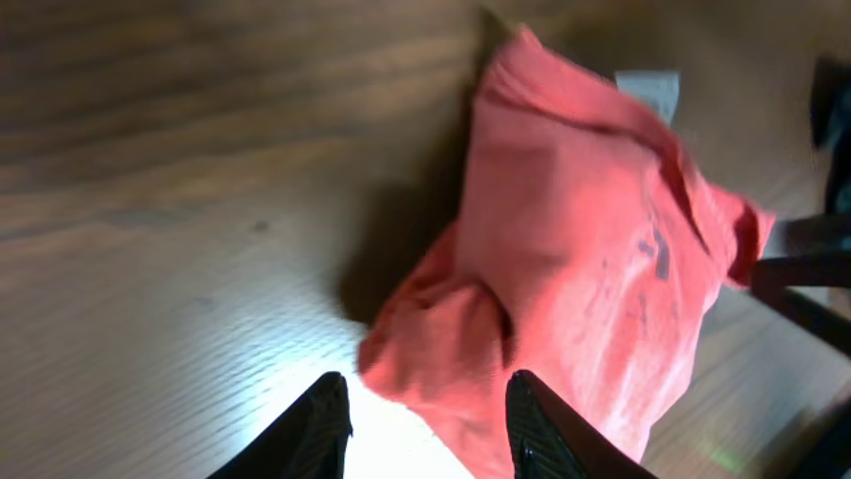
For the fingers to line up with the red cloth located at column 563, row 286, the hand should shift 0.05 metres to the right.
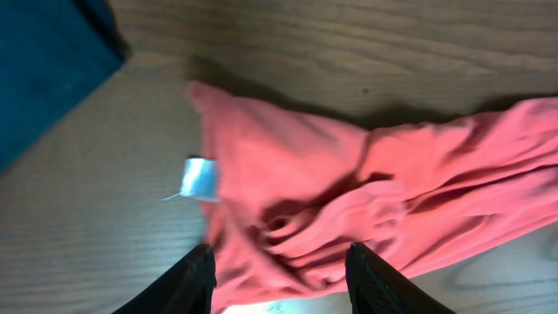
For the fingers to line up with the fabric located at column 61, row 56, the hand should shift 0.14 metres to the left.
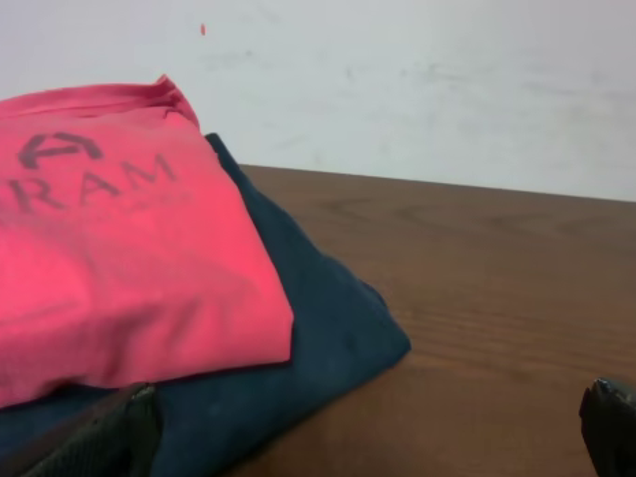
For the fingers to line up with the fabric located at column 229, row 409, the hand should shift 0.07 metres to the left.
